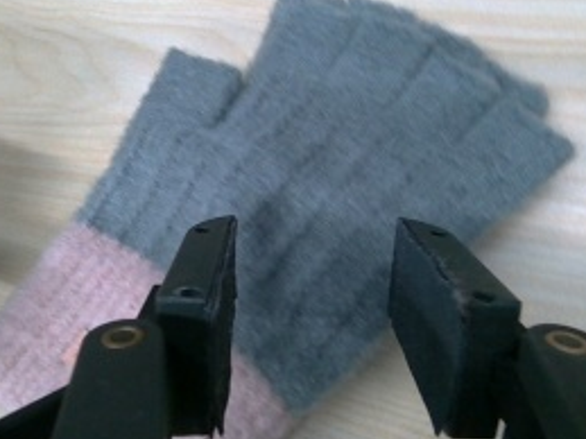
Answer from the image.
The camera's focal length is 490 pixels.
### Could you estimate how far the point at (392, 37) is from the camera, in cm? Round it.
15 cm

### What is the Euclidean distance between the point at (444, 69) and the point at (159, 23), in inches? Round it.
4 in

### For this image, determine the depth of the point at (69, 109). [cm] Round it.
19 cm

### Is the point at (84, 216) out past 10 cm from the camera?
yes

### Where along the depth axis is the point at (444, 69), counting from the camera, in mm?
146 mm

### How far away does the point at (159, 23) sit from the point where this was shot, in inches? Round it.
7 in

